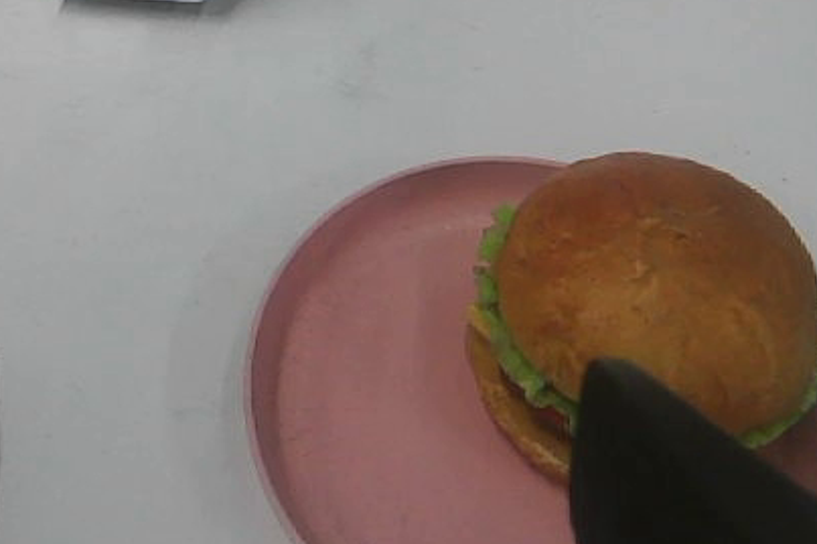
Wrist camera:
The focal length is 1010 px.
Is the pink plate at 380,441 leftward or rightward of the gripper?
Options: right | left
right
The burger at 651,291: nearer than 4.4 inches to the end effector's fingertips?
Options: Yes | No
No
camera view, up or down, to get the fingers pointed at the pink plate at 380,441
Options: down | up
down
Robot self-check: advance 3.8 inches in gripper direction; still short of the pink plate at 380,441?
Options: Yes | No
Yes
